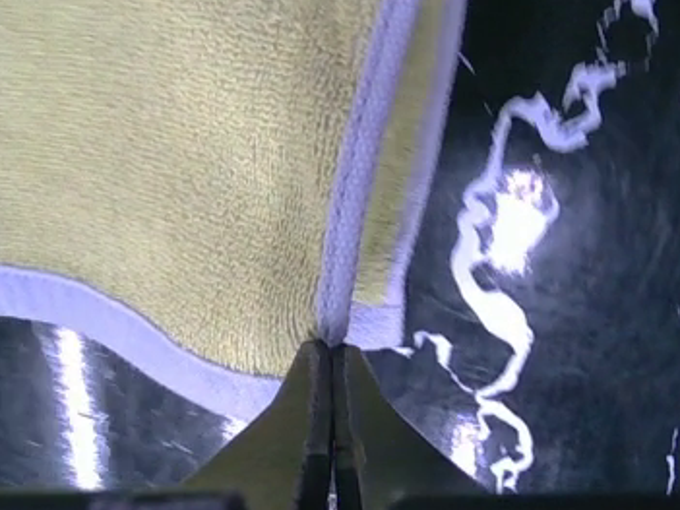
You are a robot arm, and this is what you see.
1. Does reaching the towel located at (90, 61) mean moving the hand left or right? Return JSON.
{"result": "left"}
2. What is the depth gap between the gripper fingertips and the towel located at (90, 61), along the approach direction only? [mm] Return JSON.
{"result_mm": 55}
